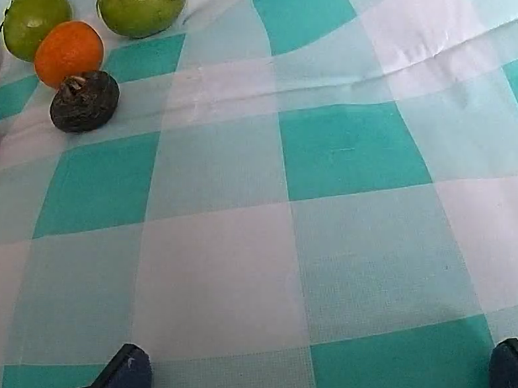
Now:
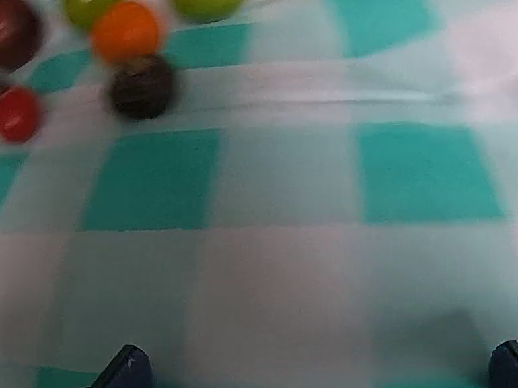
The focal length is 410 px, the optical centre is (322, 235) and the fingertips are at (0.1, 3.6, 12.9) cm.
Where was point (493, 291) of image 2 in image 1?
[424, 252]
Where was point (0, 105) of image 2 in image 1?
out of view
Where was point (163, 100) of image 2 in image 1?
[104, 111]
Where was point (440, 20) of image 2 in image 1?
[360, 8]
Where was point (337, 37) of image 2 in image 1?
[265, 36]
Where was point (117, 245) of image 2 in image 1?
[70, 247]
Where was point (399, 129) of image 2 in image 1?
[325, 112]
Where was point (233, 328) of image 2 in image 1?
[177, 310]
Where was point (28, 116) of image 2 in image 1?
out of view
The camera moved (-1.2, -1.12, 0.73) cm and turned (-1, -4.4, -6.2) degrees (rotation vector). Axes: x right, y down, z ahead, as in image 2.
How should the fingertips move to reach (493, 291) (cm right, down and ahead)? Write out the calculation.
Same point in image 1: (424, 252)
Lens distortion: too large to triangulate
Depth by eye ≈ 12.6 cm
Right of the camera ≈ 5.6 cm
Down from the camera ≈ 1.9 cm
Offset = (right, down, depth) - fingertips = (5.6, 1.9, 12.6) - (0.1, 3.6, 12.9) = (5.5, -1.7, -0.3) cm
Between the fingers? no
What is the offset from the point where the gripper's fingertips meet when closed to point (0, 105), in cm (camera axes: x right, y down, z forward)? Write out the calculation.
Same point in image 1: out of view, so can't triangulate
Depth by eye ≈ 16.2 cm
Right of the camera ≈ -17.5 cm
Down from the camera ≈ -7.1 cm
Offset = (right, down, depth) - fingertips = (-17.5, -7.1, 16.2) - (0.1, 3.6, 12.9) = (-17.6, -10.7, 3.3) cm
Between the fingers? no
